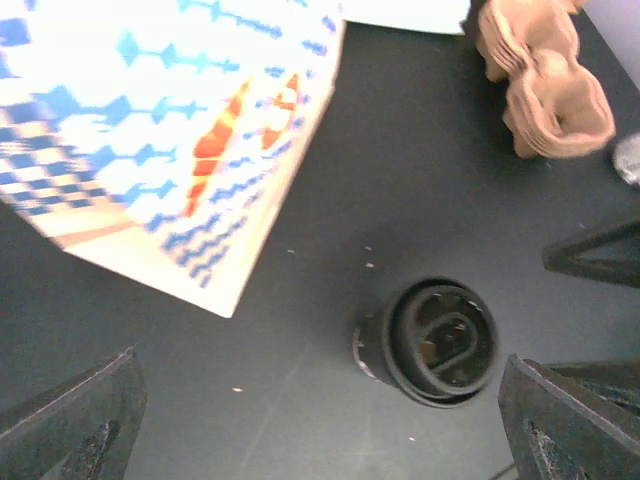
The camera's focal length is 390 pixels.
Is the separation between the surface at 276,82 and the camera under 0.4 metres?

Yep.

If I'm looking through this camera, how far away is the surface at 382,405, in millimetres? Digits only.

354

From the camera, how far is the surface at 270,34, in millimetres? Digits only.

178

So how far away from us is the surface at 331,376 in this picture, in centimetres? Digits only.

35

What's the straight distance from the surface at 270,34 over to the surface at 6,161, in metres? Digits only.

0.14

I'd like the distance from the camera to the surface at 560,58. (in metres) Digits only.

0.44

